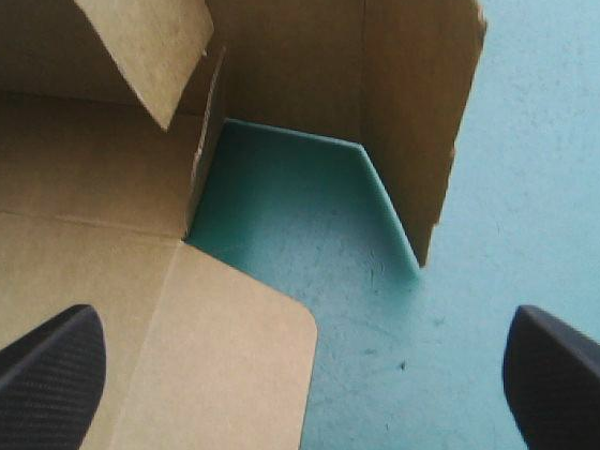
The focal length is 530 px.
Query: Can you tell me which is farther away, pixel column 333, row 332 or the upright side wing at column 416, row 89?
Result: Pixel column 333, row 332
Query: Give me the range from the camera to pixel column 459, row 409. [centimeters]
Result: 24.4 centimeters
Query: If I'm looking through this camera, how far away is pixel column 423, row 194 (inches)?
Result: 9.7 inches
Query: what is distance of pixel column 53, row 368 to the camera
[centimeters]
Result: 10.0 centimeters
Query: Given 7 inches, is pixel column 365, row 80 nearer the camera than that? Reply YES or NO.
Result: NO
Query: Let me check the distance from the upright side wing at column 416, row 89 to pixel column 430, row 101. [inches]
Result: 0.4 inches
